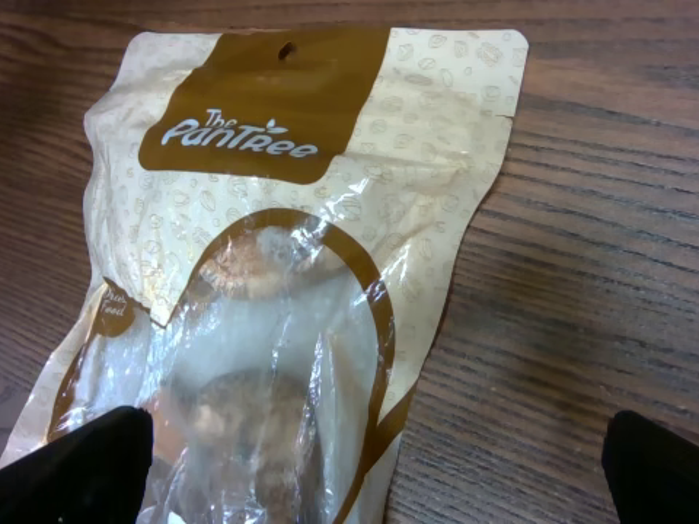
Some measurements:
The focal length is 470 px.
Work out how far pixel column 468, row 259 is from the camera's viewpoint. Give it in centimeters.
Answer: 14.0 centimeters
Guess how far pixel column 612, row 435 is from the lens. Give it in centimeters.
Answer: 8.9 centimeters
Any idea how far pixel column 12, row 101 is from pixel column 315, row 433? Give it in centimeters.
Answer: 21.1 centimeters
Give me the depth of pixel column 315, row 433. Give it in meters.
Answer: 0.138 meters
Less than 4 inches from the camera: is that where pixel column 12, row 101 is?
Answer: No
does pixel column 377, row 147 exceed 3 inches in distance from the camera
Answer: Yes
